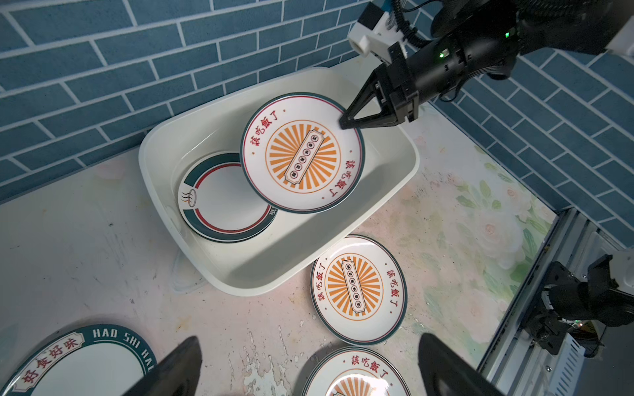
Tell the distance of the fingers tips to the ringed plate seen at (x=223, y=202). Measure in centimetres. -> 36.3 centimetres, roughly.
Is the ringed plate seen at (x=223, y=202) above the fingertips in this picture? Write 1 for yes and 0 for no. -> 1.
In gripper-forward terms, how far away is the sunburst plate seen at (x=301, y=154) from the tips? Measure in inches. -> Estimated 10.7 inches.
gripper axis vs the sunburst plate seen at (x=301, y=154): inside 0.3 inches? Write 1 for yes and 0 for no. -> 0
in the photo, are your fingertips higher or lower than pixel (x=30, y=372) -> In the photo, the fingertips appear higher than pixel (x=30, y=372).
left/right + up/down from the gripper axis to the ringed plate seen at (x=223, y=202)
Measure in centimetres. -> Go 15.3 centimetres to the left and 7.5 centimetres down.
